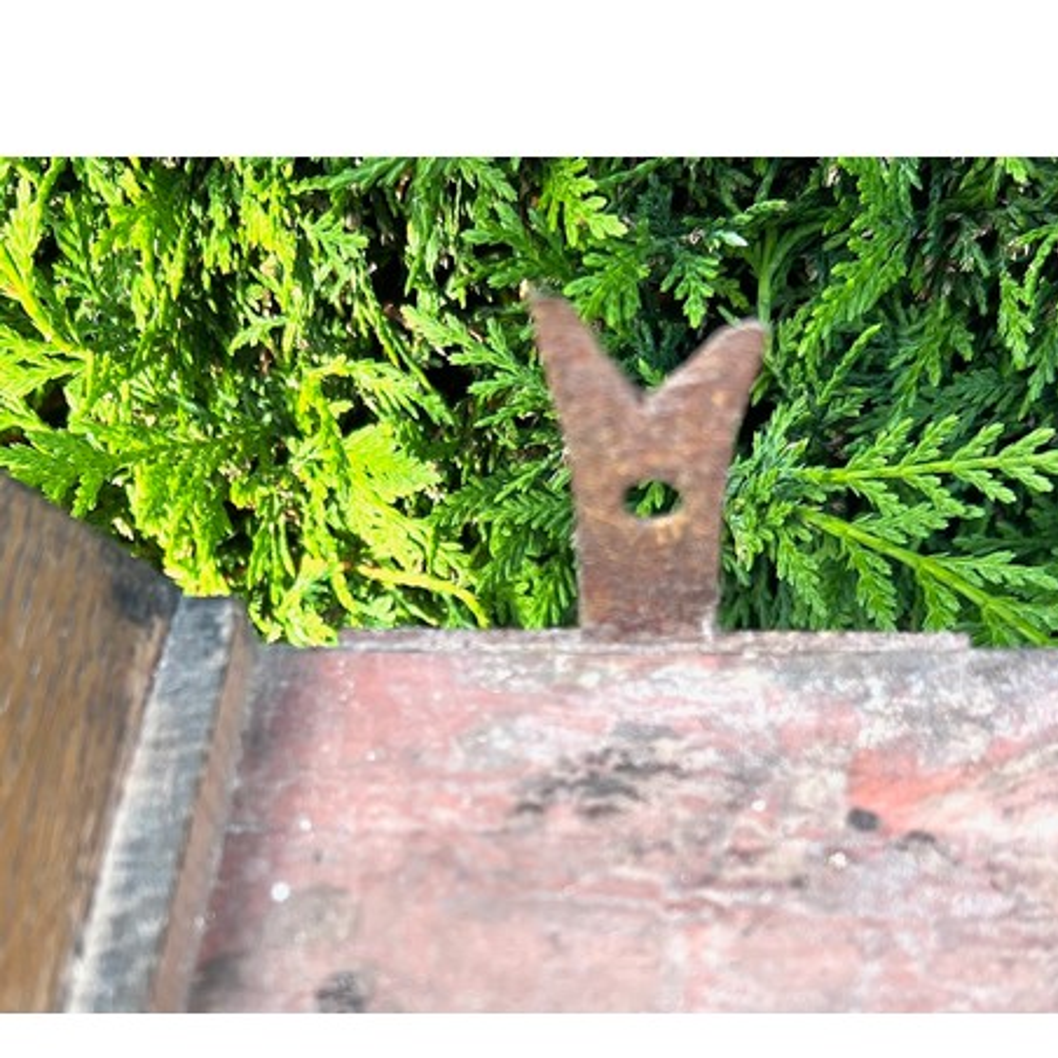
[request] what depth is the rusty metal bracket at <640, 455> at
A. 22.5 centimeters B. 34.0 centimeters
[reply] B
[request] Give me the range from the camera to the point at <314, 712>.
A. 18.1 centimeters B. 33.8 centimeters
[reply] B
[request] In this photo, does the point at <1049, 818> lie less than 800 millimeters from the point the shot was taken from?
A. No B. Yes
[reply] B
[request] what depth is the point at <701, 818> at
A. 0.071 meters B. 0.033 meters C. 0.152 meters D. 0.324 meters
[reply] D
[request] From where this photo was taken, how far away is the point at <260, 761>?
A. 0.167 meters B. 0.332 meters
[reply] B
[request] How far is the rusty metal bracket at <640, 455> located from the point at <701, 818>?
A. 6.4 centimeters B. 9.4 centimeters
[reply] A
